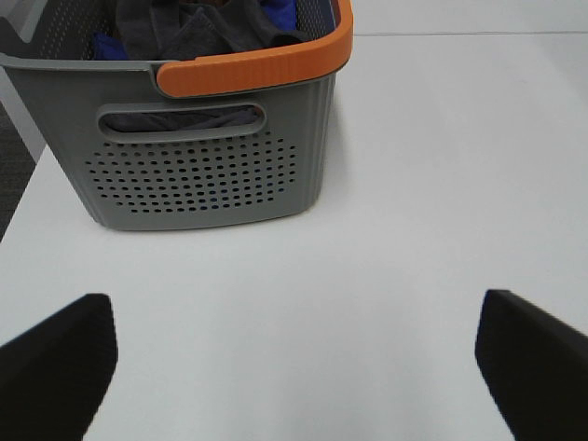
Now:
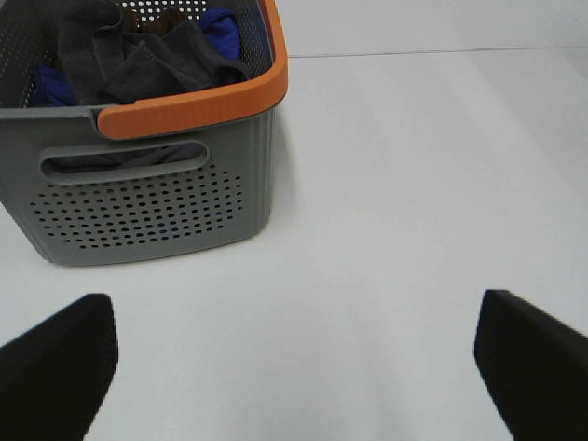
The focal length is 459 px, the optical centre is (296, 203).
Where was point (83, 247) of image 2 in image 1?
[134, 211]
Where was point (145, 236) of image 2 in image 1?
[196, 203]
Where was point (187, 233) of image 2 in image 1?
[237, 203]
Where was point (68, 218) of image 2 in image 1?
[122, 180]
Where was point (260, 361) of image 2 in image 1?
[306, 337]
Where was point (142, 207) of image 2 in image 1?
[194, 172]
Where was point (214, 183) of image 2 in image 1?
[268, 151]
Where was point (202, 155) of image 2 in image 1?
[258, 120]
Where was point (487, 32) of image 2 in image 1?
[557, 15]
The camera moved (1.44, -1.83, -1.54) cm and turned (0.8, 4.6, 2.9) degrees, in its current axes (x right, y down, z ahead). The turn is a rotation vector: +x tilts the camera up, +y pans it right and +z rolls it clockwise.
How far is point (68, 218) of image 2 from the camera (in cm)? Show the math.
In image 1: (122, 180)
Lens distortion: small
Without the rotation = (122, 180) rotated by (-0.8, -4.6, -2.9) degrees = (78, 196)
Shift in y = 196 - 218 = -22 px
Pixels from centre = 196 - 203 = -7 px
Depth = (focal length * move down - pixels from centre * move ahead) / shift = (459 * (-1.83) - (-7) * (-1.54)) / (-22) = (-839.97 - 10.78) / (-22) = -850.75 / (-22) = 38.7 cm
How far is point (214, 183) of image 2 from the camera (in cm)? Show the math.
In image 1: (268, 151)
Lens distortion: small
Without the rotation = (268, 151) rotated by (-0.8, -4.6, -2.9) degrees = (228, 160)
Shift in y = 160 - 183 = -23 px
Pixels from centre = 160 - 203 = -43 px
Depth = (focal length * move down - pixels from centre * move ahead) / shift = (459 * (-1.83) - (-43) * (-1.54)) / (-23) = (-839.97 - 66.22) / (-23) = -906.19 / (-23) = 39.4 cm
